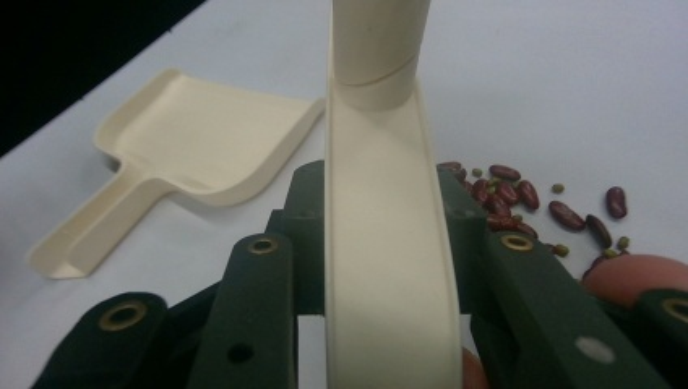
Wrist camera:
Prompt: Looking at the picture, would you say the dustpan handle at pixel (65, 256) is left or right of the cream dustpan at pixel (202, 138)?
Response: left

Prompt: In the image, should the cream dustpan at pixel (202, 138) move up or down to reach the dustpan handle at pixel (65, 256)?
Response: down

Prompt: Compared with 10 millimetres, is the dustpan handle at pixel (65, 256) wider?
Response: yes

